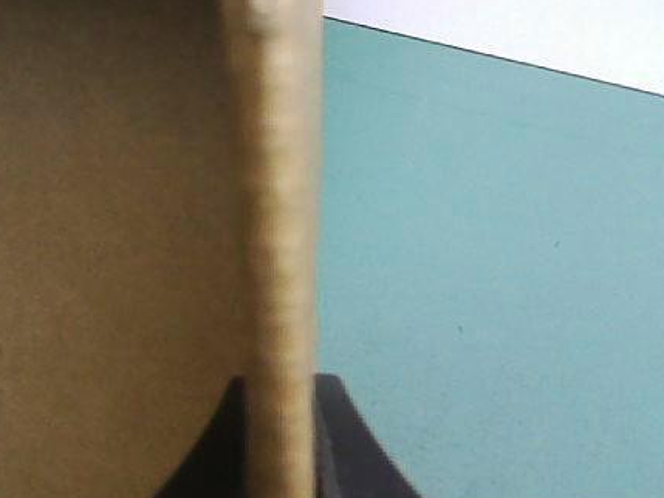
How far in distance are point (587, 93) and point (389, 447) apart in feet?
0.973

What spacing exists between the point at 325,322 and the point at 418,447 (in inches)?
3.58

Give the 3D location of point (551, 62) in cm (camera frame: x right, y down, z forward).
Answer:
(16.3, -13.9, 58.3)

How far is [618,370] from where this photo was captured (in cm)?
46.8

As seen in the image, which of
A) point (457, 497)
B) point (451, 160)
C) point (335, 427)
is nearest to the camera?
point (335, 427)

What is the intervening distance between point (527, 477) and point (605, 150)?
0.234 metres

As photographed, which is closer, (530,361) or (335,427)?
(335,427)

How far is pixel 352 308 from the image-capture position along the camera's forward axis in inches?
18.82

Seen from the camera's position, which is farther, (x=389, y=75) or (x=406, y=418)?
(x=389, y=75)

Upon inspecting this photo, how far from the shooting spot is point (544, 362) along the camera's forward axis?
0.468 m

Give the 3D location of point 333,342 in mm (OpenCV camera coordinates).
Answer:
(1, 57, 467)

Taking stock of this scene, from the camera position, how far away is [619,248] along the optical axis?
50.6cm

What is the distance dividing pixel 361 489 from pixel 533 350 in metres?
0.404

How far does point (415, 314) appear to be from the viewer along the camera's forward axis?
0.478 metres

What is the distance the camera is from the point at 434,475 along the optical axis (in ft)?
1.424

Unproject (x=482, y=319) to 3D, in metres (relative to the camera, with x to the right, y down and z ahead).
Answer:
(0.092, 0.043, 0.479)

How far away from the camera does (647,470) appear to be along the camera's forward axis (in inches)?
17.40

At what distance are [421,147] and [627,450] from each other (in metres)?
0.228

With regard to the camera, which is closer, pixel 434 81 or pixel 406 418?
pixel 406 418

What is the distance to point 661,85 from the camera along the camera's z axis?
57.9cm

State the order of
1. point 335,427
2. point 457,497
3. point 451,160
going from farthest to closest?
point 451,160 → point 457,497 → point 335,427

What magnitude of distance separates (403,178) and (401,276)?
74 millimetres

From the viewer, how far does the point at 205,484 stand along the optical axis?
0.086 m
